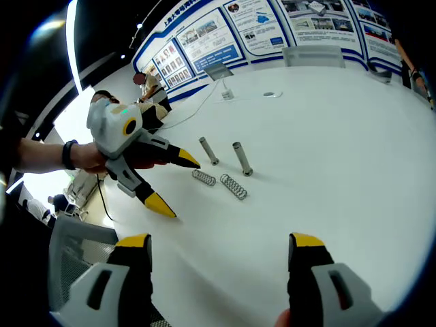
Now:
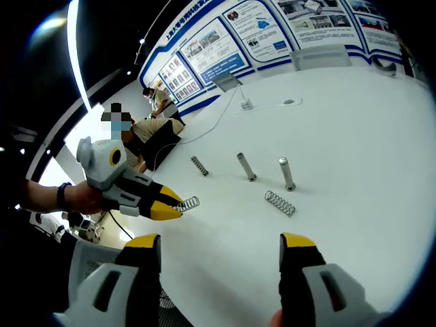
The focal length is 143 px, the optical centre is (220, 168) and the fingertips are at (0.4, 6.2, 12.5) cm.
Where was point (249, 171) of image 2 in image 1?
[212, 155]
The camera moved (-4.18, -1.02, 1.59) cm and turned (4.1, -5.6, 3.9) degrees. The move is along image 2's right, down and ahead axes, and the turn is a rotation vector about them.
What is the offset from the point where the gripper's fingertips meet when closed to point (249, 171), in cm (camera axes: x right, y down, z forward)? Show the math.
Same point in image 1: (212, 155)
Lens distortion: small
With the camera's turn undone = (212, 155) rotated by (-4.1, 5.6, -3.9) degrees = (225, 165)
Shift in x = 225 − 249 = -24 px
Pixels from centre = 225 − 220 = 5 px
Depth = (focal length × move right − pixels from centre × move ahead) ÷ shift = (143 × (-4.18) − 5 × 1.59) ÷ (-24) = (-597.74 − 7.95) ÷ (-24) = -605.69 ÷ (-24) = 25.2 cm
Right of the camera = (x − centre x) × depth ÷ focal length = (249 − 220) × 25.2 ÷ 143 = 5.1 cm
Down from the camera = (y − centre y) × depth ÷ focal length = (171 − 168) × 25.2 ÷ 143 = 0.5 cm
From the fingertips = (right, down, depth) − fingertips = (5.1, 0.5, 25.2) − (0.4, 6.2, 12.5) = (4.7, -5.7, 12.7) cm
Between the fingers? no
